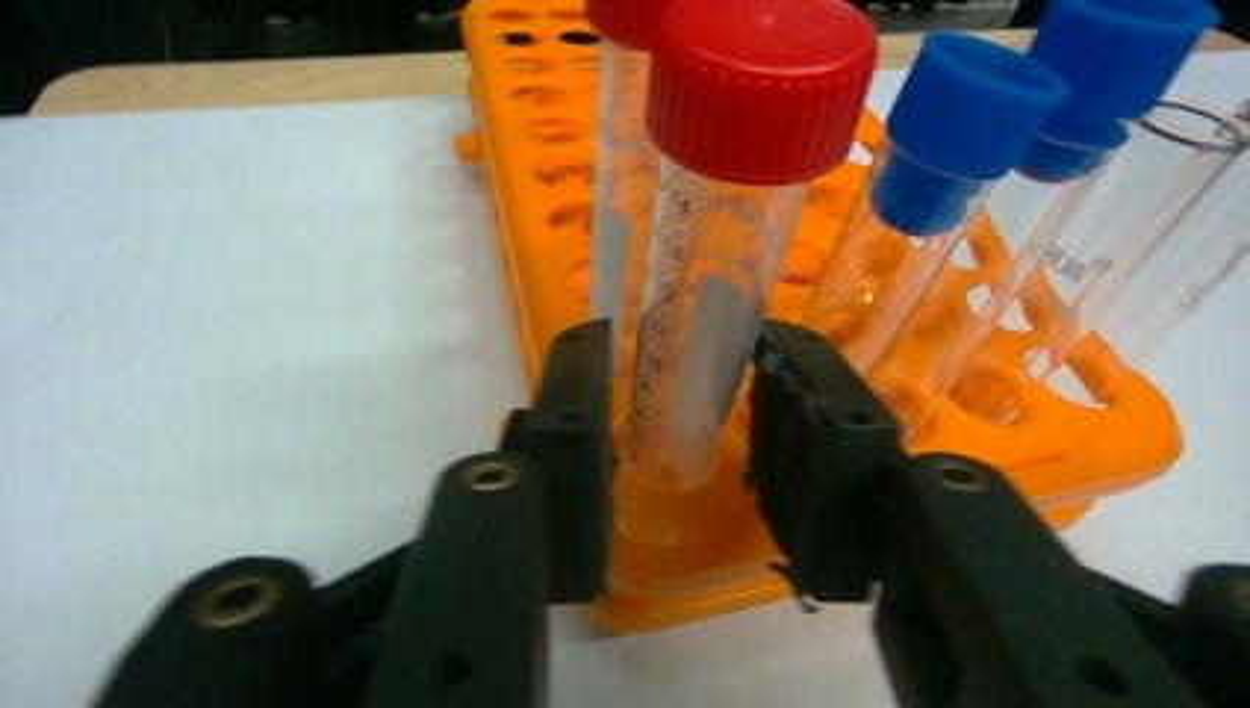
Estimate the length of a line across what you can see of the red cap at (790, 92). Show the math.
Actual size ≈ 1.8 cm
Opposite edges: (653, 92), (865, 92)
Size in pixels = 865 - 653 = 212 px
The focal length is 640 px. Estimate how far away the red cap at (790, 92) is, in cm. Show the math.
Distance = focal length * actual size / size in pixels = 640 * 1.8 / 212 = 5.4 cm
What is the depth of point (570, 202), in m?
0.162
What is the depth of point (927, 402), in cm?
11.8
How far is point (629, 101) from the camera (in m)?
0.068
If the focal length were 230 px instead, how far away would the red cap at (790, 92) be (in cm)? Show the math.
Distance = focal length * actual size / size in pixels = 230 * 1.8 / 212 = 2.0 cm
